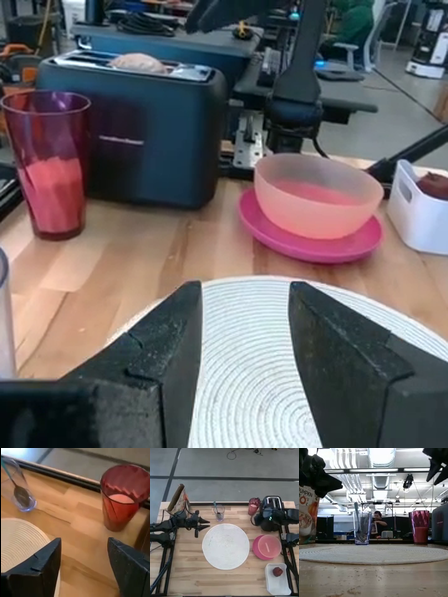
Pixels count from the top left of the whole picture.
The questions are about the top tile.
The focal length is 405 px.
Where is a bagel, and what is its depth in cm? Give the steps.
Location: (140, 61)
Opposite edges: (114, 59), (163, 64)
Apparent size = √((163 - 114)² + (64 - 59)²) = 49 px
Actual size ≈ 6.2 cm
Depth = focal length · actual size / apparent size = 405 · 6.2 / 49 = 51.2 cm
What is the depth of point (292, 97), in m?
0.593
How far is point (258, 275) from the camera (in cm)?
46.3
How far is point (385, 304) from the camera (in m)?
0.442
